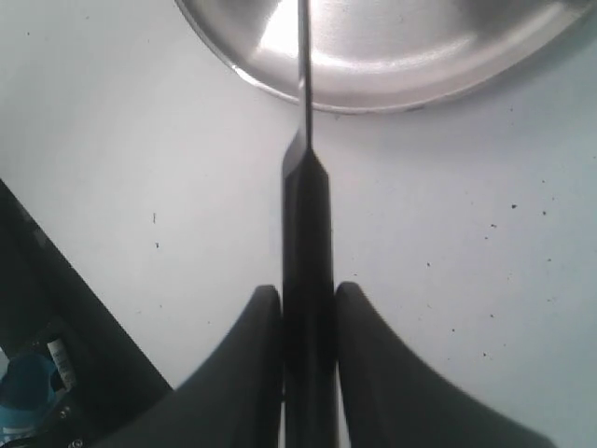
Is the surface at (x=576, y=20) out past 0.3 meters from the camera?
No
